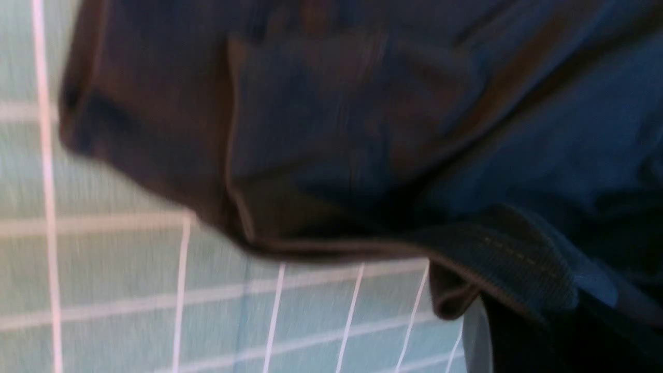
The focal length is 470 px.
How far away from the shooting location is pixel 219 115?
0.174 metres

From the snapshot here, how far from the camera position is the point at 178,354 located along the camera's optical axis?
22.0 centimetres

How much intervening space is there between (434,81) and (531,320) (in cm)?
13.4

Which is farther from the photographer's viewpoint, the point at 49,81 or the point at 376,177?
the point at 376,177

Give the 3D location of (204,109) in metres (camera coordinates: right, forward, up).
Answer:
(-0.047, 0.171, 0.030)

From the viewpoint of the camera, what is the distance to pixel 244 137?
178mm

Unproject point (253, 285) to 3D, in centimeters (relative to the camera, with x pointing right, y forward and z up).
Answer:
(-3.7, 22.0, -4.4)

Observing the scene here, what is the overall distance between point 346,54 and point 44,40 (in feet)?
0.338

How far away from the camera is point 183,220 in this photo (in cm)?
19.0

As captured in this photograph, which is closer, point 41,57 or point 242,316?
point 41,57

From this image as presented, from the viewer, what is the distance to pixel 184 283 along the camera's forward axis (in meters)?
0.203

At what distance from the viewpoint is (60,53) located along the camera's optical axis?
151 mm

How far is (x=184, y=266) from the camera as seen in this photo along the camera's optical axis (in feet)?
0.654

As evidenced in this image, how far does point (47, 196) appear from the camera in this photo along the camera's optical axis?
165 mm

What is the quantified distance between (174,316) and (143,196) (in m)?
0.061

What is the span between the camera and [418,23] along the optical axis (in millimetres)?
194

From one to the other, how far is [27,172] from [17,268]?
0.038 m

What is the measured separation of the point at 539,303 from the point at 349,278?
0.160 m

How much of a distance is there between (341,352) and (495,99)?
0.539ft

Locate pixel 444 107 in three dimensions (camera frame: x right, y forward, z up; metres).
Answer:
(0.050, 0.211, 0.038)

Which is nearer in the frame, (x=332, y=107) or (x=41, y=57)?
(x=41, y=57)
